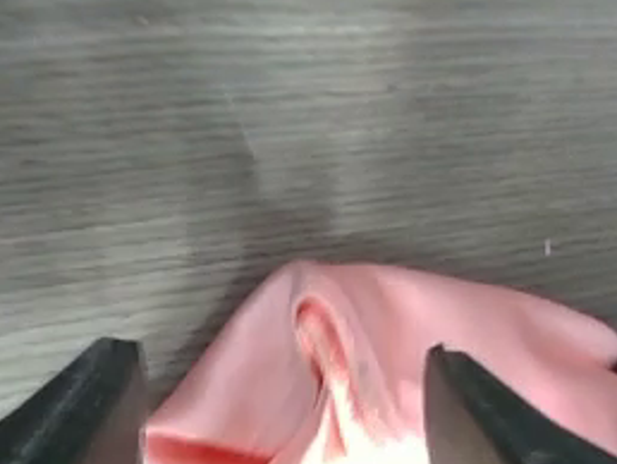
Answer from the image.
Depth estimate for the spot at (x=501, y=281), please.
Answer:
0.206 m
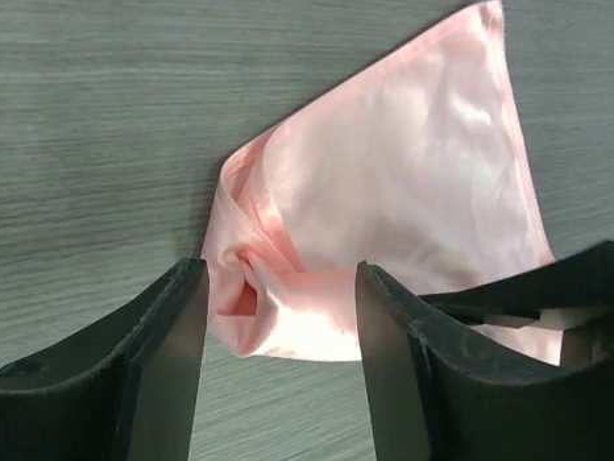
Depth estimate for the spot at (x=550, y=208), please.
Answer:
0.339 m
